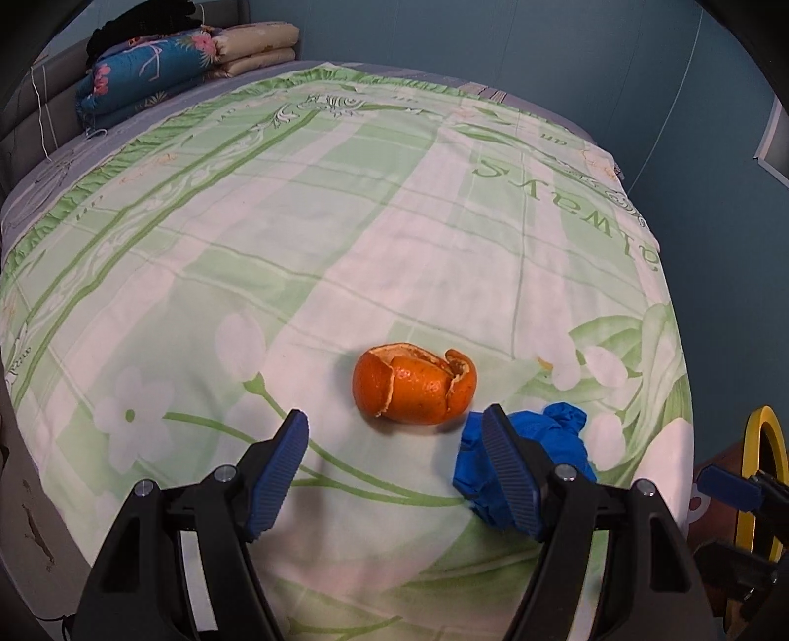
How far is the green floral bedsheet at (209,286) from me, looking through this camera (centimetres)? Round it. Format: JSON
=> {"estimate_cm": 20}
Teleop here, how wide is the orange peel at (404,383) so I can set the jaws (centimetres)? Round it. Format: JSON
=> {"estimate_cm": 4}
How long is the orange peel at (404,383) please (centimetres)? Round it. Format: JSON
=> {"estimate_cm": 6}
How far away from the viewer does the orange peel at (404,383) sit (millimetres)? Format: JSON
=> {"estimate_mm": 141}
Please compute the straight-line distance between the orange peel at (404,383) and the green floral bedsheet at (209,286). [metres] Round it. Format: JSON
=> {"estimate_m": 0.17}
